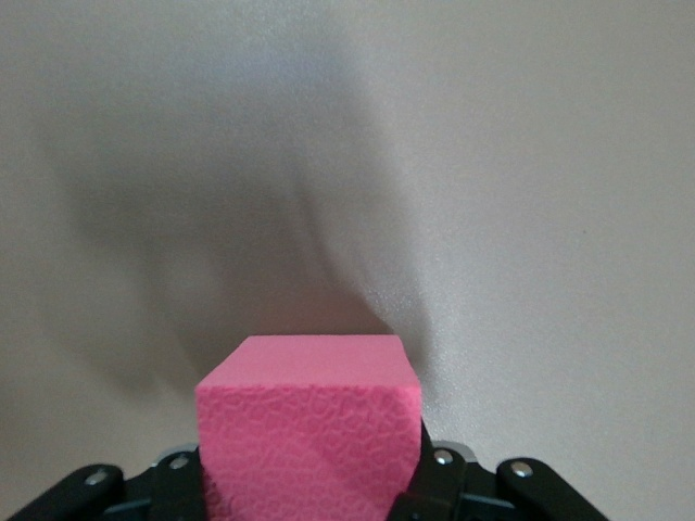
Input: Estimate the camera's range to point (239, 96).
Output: It's 0.159 m away.
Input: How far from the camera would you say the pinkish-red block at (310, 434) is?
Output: That's 0.107 m.
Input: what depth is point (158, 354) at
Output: Roughly 0.162 m.
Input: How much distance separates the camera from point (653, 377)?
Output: 0.175 m.
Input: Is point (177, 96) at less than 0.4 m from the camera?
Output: yes
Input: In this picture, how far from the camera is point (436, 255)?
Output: 0.167 m from the camera.
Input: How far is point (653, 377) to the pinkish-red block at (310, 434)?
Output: 0.154 m or so.
